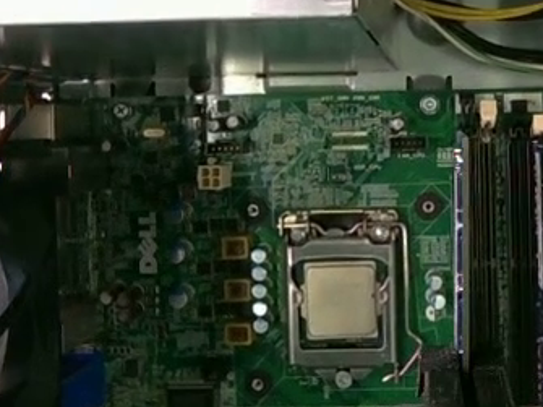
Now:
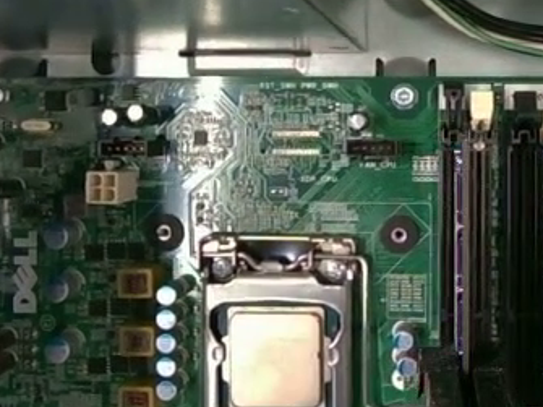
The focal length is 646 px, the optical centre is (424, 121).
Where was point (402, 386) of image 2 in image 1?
[434, 318]
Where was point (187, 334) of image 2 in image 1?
[272, 285]
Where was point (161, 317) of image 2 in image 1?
[255, 271]
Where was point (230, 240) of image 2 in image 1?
[304, 214]
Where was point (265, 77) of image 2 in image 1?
[324, 92]
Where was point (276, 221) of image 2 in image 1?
[337, 199]
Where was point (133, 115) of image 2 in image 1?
[231, 124]
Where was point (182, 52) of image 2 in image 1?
[259, 74]
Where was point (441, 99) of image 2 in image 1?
[457, 106]
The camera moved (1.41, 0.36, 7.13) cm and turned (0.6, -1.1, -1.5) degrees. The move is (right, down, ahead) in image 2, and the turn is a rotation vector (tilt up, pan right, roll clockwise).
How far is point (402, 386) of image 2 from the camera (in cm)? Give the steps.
In image 1: (434, 318)
Lens distortion: small
With the camera's turn undone = (434, 318) rotated by (-0.6, 1.1, 1.5) degrees = (441, 326)
Disparity in y = 326 - 386 = -60 px
Pixels from centre = 326 - 121 = 205 px
Depth = (focal length × move down - pixels from centre × move ahead) / disparity = (646 × 0.36 - 205 × 7.13) / (-60) = (232.56 - 1461.65) / (-60) = -1229.09 / (-60) = 20.5 cm
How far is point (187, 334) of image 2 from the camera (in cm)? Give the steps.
In image 1: (272, 285)
Lens distortion: small
With the camera's turn undone = (272, 285) rotated by (-0.6, 1.1, 1.5) degrees = (280, 288)
Disparity in x = 280 - 187 = 93 px
Pixels from centre = 280 - 424 = -144 px
Depth = (focal length × move right - pixels from centre × move ahead) / disparity = (646 × 1.41 - (-144) × 7.13) / 93 = (910.86 - (-1026.72)) / 93 = 1937.58 / 93 = 20.8 cm
